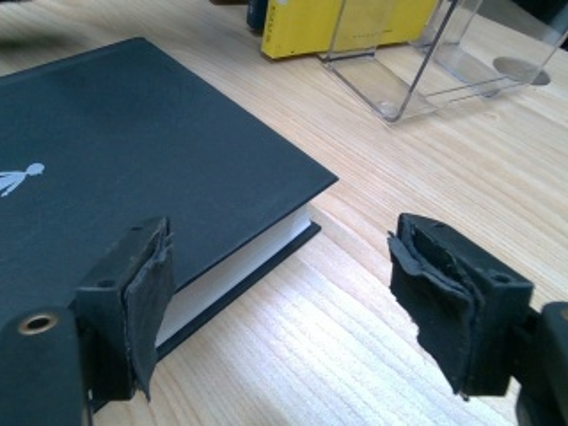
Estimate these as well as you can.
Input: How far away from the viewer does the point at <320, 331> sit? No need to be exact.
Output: 0.16 meters
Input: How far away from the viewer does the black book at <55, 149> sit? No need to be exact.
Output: 0.15 meters
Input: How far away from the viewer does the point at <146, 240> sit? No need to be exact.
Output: 0.08 meters
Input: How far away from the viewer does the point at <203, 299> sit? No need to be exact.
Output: 0.15 meters
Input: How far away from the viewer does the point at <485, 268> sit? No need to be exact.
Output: 0.07 meters
